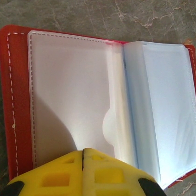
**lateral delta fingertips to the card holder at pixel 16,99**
3.0 cm to the left.

